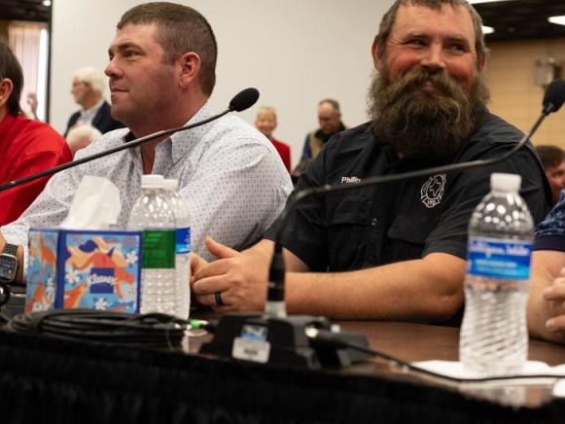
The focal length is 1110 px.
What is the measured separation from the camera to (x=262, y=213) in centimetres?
258

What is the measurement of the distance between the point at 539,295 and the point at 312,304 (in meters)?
0.41

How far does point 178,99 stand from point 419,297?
109cm

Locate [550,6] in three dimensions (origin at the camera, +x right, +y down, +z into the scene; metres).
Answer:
(2.83, -2.17, 11.53)

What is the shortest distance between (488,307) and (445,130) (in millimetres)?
1025

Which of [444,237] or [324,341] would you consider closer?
[324,341]

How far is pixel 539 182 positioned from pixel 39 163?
4.81ft

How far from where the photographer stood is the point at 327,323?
1.34 m

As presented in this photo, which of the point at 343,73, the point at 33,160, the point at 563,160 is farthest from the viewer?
the point at 343,73

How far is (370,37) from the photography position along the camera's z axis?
23.0ft

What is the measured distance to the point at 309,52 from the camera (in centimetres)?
711

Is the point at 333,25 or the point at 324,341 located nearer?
the point at 324,341

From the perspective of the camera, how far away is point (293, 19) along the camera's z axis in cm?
714

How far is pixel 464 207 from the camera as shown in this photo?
213 centimetres

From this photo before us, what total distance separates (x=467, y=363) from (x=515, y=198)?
256 mm

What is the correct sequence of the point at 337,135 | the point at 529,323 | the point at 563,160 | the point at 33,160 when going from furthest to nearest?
the point at 563,160 > the point at 33,160 > the point at 337,135 > the point at 529,323

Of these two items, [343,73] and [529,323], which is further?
[343,73]

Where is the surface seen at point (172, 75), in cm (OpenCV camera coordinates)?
(-28, -35, 284)

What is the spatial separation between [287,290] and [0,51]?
1.75 m

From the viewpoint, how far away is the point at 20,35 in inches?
554

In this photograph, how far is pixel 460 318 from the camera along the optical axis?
2173mm

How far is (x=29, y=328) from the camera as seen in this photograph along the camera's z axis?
5.27ft

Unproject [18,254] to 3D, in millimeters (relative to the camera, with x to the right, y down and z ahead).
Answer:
(-586, 94, 2507)
